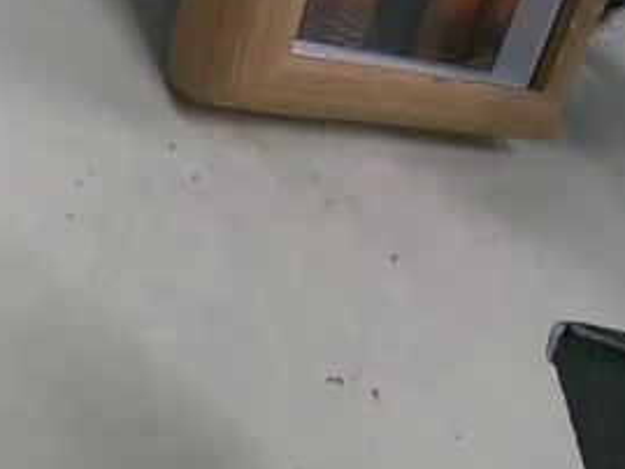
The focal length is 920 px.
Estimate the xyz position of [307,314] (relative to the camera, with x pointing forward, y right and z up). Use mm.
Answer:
(186, -1, -16)

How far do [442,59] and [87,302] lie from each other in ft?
0.423

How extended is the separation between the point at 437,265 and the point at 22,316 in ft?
0.345

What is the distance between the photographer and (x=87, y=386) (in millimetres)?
146

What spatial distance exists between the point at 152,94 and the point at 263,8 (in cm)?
3.2

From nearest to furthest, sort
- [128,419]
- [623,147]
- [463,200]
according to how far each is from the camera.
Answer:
[128,419] → [463,200] → [623,147]

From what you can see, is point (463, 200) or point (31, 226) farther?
point (463, 200)

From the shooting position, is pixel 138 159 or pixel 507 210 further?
pixel 507 210

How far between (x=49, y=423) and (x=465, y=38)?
160 millimetres

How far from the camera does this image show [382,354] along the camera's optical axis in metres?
0.189

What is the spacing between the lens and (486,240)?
0.239m

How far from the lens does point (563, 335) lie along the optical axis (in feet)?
0.355

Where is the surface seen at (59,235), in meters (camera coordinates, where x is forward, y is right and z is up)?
(0.165, -0.047, 0.000)

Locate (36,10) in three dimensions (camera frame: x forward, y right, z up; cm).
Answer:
(20.7, -6.3, 5.1)

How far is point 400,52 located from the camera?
0.238 metres

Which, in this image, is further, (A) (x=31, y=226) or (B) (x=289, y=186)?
(B) (x=289, y=186)

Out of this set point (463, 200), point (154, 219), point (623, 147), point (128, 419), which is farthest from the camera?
point (623, 147)

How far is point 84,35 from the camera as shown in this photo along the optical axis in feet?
0.688

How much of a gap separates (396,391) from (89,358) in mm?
64

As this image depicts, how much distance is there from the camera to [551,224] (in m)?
0.262

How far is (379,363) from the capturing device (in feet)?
0.613

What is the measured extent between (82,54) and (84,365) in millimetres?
85

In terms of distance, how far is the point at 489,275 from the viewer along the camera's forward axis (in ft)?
0.751
